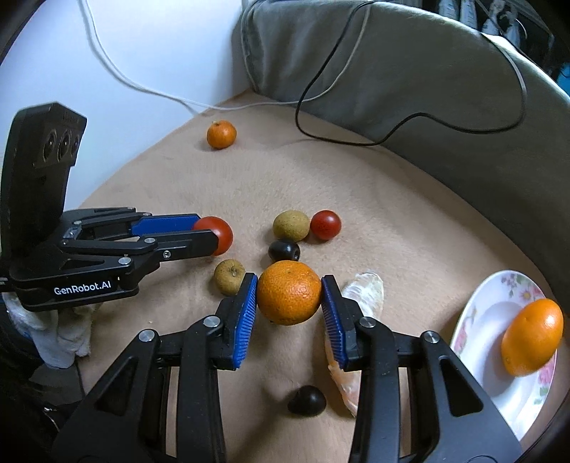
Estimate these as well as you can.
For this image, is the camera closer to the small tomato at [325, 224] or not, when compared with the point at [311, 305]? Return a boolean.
false
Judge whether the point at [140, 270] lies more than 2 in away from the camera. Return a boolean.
true
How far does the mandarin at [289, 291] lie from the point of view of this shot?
4.0 in
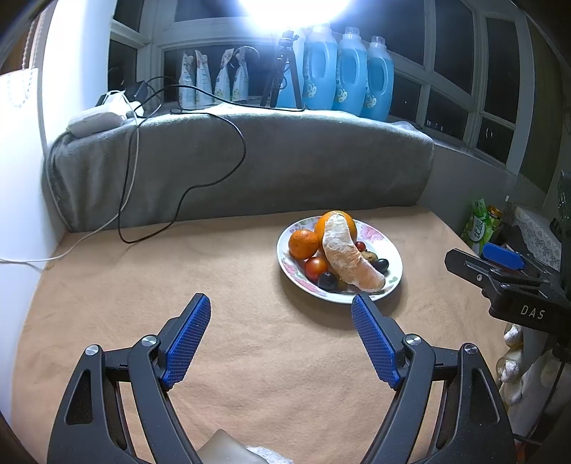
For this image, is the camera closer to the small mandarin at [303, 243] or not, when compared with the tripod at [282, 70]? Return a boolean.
true
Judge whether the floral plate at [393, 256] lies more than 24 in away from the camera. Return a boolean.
false
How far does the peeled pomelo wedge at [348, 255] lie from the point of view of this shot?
9.9 in
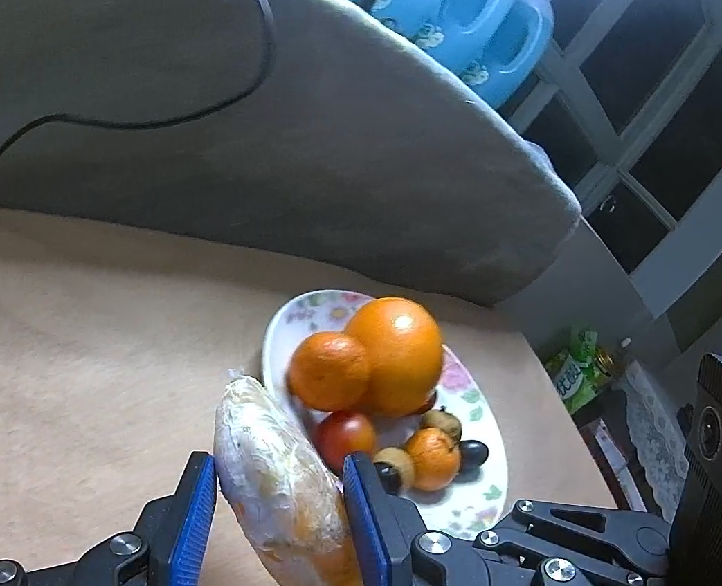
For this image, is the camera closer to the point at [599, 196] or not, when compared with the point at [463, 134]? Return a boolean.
false
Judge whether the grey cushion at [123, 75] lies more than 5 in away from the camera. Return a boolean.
true
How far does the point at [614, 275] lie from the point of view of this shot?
26.7 in
